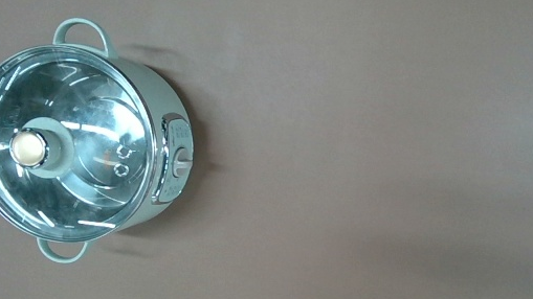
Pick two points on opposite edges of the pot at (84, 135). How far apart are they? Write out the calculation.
True span ≈ 24.6 cm
Edge pixels: (19, 53), (134, 224)
Apparent span = √((134 − 19)² + (224 − 53)²) = 206 px
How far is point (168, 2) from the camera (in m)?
0.60
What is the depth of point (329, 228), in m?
0.62
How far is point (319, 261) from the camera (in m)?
0.63
